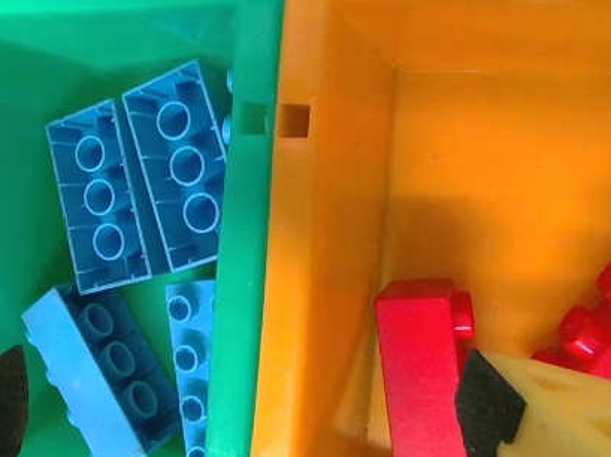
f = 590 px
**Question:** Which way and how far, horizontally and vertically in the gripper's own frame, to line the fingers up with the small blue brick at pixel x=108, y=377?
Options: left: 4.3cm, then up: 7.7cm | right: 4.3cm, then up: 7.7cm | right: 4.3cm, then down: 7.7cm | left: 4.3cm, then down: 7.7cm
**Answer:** left: 4.3cm, then down: 7.7cm

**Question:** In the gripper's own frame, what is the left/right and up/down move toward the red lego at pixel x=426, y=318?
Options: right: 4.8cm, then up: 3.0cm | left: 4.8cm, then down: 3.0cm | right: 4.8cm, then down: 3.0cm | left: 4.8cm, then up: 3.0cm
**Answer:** right: 4.8cm, then down: 3.0cm

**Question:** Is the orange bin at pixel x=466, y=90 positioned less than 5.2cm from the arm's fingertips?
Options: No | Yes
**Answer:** No

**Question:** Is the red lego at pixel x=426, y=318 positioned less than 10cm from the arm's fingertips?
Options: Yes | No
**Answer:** Yes

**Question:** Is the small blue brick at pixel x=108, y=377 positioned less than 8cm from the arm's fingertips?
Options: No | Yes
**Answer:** No

